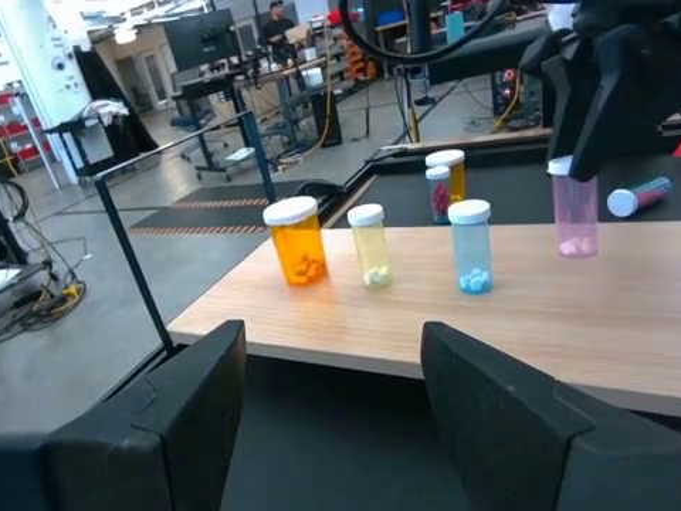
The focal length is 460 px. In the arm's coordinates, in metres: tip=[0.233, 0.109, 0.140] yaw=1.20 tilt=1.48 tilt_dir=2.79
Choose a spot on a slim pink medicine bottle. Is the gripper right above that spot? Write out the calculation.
Slim pink medicine bottle: pixel (575, 215)
Where the gripper would land: below the picture
Offset right in the picture ≈ 0.151 m
Offset up in the picture ≈ 0.177 m
Picture right, in the arm's axes = (cos(yaw), sin(yaw)) = (cos(1.20), sin(1.20)) = (0.362, 0.932)
Picture up, in the arm's axes = (-sin(yaw), cos(yaw)) = (-0.932, 0.362)
Move = offset right × picture right + offset up × picture up = 0.151 × (0.362, 0.932) + 0.177 × (-0.932, 0.362) = (-0.110, 0.205) m
Goal = tip + move = (0.233, 0.109) + (-0.110, 0.205) = (0.123, 0.314) m
Length of the move = √((-0.110)² + 0.205²) = 0.233 m
Lined up (within 0.02 m)? 0.233 ≥ 0.02, so no
